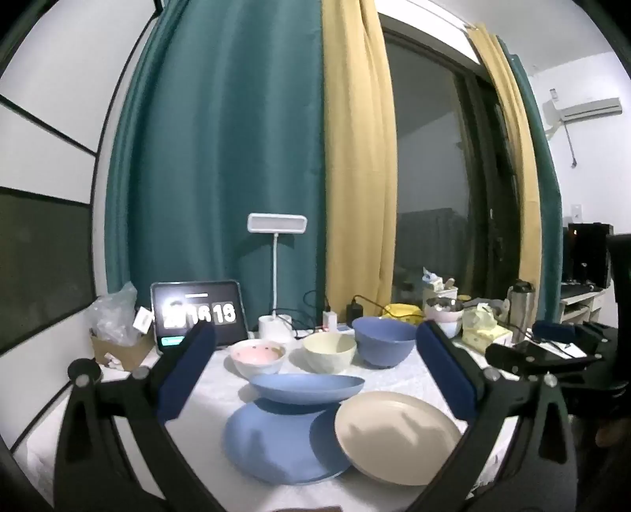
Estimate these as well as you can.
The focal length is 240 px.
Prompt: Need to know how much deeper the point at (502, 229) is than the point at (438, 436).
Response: 81.2 cm

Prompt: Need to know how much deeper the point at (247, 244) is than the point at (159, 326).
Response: 17.9 cm

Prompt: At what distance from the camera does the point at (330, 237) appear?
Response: 70.1 cm

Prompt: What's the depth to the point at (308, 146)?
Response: 69.8 cm

